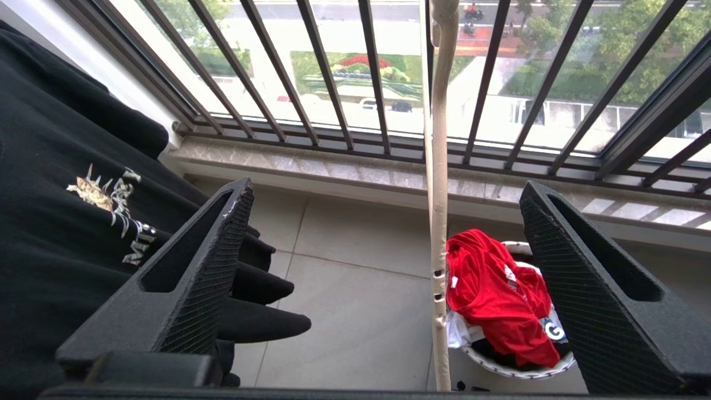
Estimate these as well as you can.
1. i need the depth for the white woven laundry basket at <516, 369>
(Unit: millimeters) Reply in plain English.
Its depth is about 931 mm.
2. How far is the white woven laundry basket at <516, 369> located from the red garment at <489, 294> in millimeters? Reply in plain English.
My estimate is 210 mm.
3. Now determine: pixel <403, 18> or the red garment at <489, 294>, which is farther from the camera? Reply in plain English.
It's the red garment at <489, 294>.
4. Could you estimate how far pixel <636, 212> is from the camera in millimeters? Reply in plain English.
Close to 1051 mm.
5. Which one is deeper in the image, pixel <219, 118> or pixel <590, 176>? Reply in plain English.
pixel <219, 118>
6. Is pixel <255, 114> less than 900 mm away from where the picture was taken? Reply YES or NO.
NO
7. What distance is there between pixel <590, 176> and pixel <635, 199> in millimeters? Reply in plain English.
They're about 156 mm apart.
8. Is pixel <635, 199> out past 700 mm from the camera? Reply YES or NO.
YES
